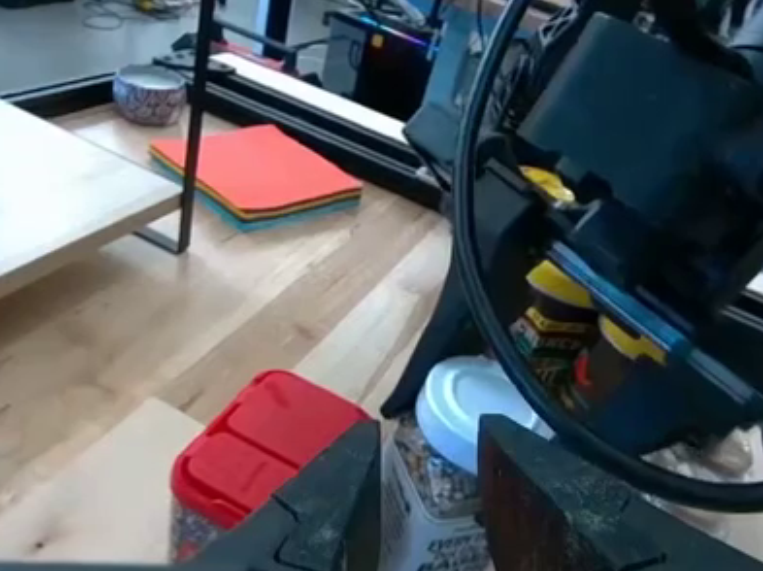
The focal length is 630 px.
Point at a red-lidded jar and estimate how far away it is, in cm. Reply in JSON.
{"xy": [286, 418], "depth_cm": 21.3}
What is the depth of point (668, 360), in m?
0.17
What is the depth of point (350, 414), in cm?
22.3
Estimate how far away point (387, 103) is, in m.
2.37
